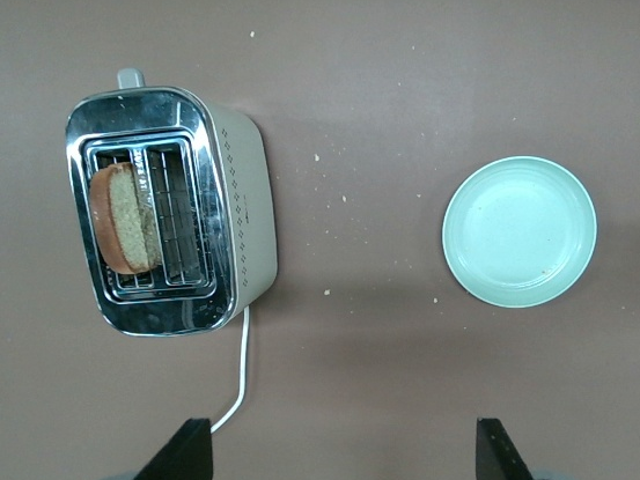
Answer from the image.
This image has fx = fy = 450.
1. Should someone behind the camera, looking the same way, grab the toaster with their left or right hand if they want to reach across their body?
right
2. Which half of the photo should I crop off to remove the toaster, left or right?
left
